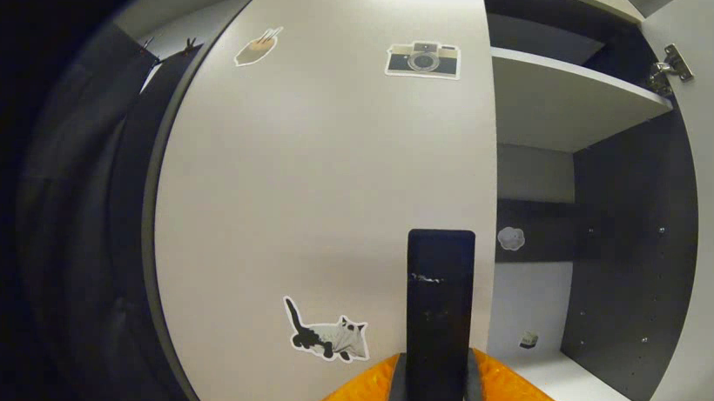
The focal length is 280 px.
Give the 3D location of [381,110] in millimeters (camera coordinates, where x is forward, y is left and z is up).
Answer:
(167, -13, 65)

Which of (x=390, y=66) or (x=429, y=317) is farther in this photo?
(x=390, y=66)

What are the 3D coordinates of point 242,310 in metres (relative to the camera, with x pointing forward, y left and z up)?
(0.172, 0.086, -0.083)

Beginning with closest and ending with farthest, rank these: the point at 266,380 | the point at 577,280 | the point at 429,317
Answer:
the point at 429,317
the point at 266,380
the point at 577,280

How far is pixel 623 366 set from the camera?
0.579 feet

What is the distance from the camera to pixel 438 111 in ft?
0.52

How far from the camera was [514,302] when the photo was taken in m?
0.43

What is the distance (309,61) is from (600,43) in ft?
1.54

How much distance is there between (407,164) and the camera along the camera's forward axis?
15.8 cm

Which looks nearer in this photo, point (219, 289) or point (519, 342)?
point (219, 289)

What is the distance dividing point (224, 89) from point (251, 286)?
178 mm

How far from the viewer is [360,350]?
5.94 inches

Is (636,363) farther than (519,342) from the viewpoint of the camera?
No

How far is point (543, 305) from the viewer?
0.41 m

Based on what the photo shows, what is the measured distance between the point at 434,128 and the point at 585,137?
351 millimetres

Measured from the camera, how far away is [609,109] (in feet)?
0.71

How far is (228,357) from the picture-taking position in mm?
173

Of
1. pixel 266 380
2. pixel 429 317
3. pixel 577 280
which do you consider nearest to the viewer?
pixel 429 317

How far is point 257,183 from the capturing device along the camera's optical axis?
0.587ft

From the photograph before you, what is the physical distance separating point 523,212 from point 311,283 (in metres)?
0.45

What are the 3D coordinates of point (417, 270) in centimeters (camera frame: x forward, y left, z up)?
(12.2, -2.7, -3.7)

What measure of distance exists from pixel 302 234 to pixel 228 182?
0.240 ft

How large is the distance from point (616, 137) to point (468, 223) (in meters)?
0.37
